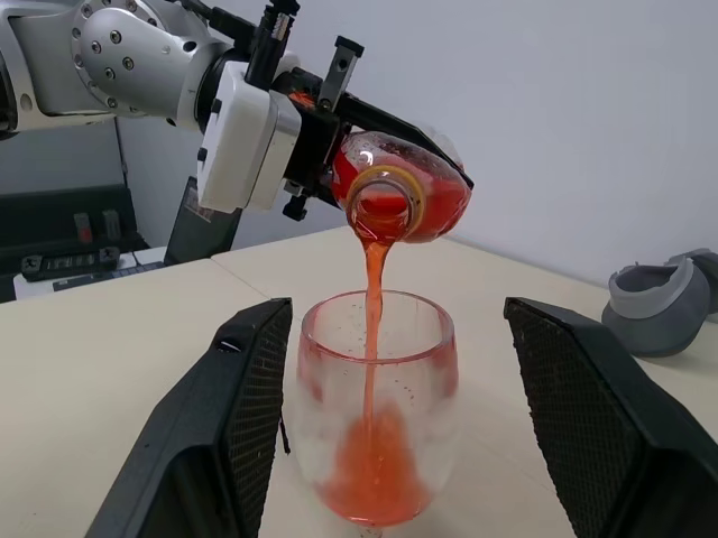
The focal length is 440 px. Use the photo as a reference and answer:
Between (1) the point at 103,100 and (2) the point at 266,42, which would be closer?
(2) the point at 266,42

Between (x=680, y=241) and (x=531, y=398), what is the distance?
1.820 feet

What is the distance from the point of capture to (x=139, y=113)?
22.2 centimetres

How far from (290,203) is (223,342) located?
16.6 cm

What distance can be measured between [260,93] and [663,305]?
416 millimetres

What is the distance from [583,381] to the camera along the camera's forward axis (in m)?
0.07

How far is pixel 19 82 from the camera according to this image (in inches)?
8.51

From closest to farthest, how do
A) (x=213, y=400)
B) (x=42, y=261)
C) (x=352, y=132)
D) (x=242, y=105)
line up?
(x=213, y=400)
(x=242, y=105)
(x=352, y=132)
(x=42, y=261)

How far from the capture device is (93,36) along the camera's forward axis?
0.20 m

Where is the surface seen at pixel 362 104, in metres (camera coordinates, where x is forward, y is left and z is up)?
(0.207, -0.005, 0.076)

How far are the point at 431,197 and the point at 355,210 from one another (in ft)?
0.10

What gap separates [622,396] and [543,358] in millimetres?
21

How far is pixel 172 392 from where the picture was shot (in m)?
0.07

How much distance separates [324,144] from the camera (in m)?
0.20

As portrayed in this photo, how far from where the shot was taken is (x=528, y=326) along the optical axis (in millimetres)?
90

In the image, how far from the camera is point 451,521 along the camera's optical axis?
0.25 meters

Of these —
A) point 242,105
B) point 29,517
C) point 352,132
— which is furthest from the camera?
point 29,517

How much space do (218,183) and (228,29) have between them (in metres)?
0.10

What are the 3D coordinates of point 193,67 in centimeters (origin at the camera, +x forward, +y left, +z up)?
(20.1, 7.3, 9.2)

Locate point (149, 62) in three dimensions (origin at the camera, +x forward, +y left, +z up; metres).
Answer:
(0.201, 0.093, 0.094)

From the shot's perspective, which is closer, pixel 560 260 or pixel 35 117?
pixel 35 117

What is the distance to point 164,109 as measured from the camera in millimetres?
213
